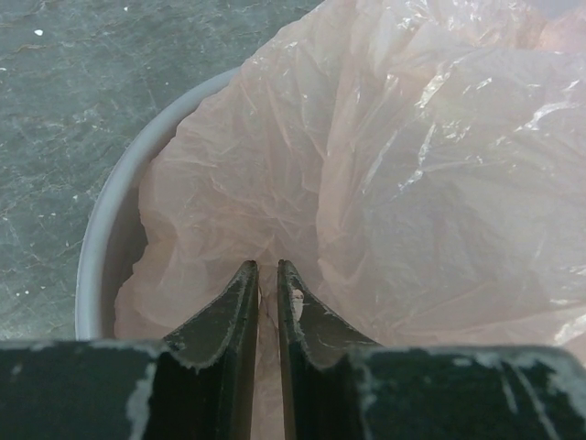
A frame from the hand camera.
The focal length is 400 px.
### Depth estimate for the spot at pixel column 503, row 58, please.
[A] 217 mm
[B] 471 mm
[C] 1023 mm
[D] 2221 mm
A

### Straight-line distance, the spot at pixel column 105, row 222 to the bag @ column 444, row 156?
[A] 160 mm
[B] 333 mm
A

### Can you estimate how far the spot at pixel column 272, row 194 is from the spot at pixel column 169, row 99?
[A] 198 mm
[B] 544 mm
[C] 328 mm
C

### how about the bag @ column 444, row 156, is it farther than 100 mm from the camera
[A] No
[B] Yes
B

